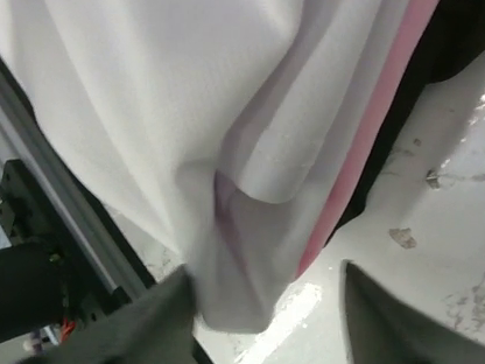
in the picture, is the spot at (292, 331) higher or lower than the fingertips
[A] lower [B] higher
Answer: [A]
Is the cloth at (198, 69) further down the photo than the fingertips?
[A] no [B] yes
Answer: [A]
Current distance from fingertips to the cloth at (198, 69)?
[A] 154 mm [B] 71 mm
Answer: [B]
